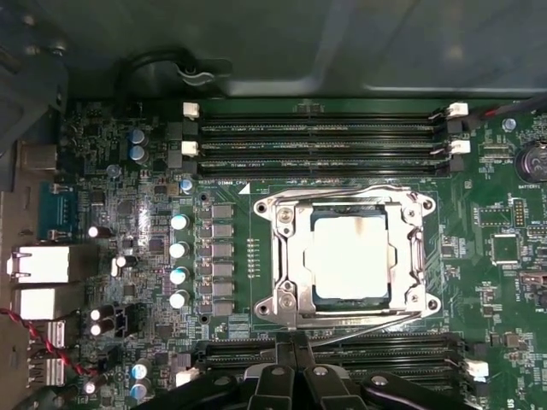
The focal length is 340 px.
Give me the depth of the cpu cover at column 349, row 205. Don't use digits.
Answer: Nineteen centimetres
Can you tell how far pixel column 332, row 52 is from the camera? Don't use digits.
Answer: Fifteen centimetres
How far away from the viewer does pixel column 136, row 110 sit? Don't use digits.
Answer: Nineteen centimetres
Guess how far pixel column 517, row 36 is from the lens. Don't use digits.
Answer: Fourteen centimetres
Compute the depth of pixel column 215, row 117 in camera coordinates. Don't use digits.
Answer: Nineteen centimetres
